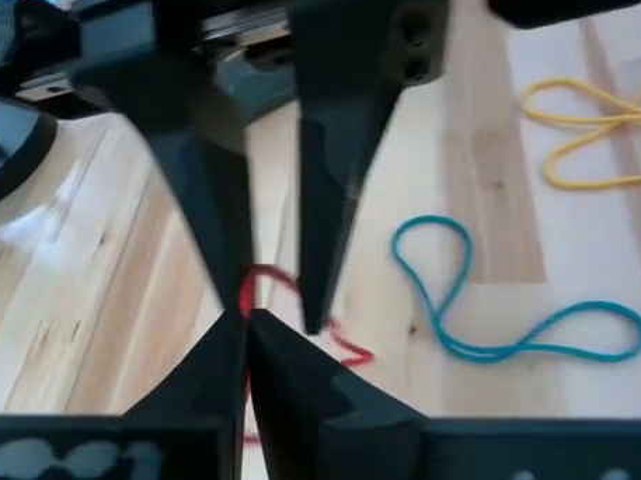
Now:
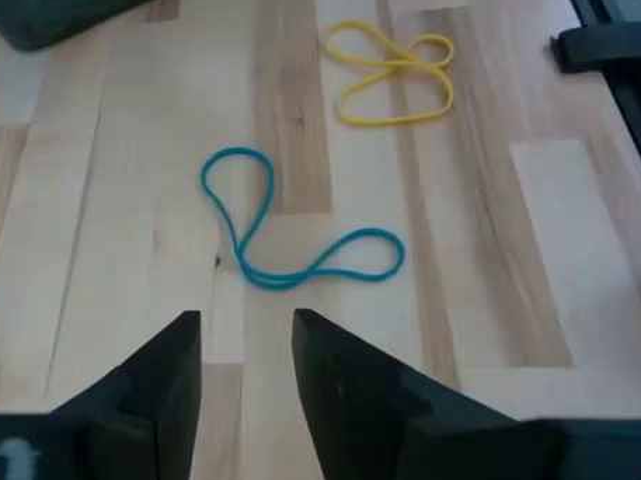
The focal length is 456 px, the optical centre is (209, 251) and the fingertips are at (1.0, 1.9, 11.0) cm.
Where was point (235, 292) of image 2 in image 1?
[433, 362]
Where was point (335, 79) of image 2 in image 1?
[541, 140]
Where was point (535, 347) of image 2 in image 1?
out of view
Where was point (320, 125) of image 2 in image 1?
[524, 190]
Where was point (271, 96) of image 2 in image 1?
[463, 162]
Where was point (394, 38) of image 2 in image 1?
[616, 90]
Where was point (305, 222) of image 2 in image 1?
[511, 292]
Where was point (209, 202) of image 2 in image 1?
[400, 270]
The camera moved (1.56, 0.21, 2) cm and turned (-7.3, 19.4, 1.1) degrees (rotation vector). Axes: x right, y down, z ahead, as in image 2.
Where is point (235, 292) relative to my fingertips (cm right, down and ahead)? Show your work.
Same point in image 1: (433, 362)
Lens distortion: small
With the camera's turn undone = (433, 362) rotated by (7.3, -19.4, -1.1) degrees = (262, 292)
Disparity in x = 262 - 235 = 27 px
Pixels from centre = 262 - 209 = 53 px
Depth = (focal length * move right - pixels from centre * move ahead) / disparity = (456 * 1.56 - 53 * 2) / 27 = (711.36 - 106) / 27 = 605.36 / 27 = 22.4 cm
Right of the camera = (x - centre x) * depth / focal length = (235 - 209) * 22.4 / 456 = 1.3 cm
Down from the camera = (y - centre y) * depth / focal length = (292 - 251) * 22.4 / 456 = 2.0 cm
From the fingertips = (right, down, depth) - fingertips = (1.3, 2.0, 22.4) - (1.0, 1.9, 11.0) = (0.3, 0.1, 11.4) cm
Between the fingers? no
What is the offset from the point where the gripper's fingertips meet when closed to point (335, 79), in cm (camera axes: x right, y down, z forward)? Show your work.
Same point in image 1: (541, 140)
Lens distortion: small
With the camera's turn undone = (541, 140) rotated by (7.3, -19.4, -1.1) degrees = (350, 95)
Disparity in y = 95 - 79 = 16 px
Pixels from centre = 95 - 251 = -156 px
Depth = (focal length * move down - pixels from centre * move ahead) / disparity = (456 * 0.21 - (-156) * 2) / 16 = (95.76 - (-312)) / 16 = 407.76 / 16 = 25.5 cm
Right of the camera = (x - centre x) * depth / focal length = (335 - 209) * 25.5 / 456 = 7.0 cm
Down from the camera = (y - centre y) * depth / focal length = (79 - 251) * 25.5 / 456 = -9.6 cm
From the fingertips = (right, down, depth) - fingertips = (7.0, -9.6, 25.5) - (1.0, 1.9, 11.0) = (6.0, -11.5, 14.5) cm
Between the fingers? no
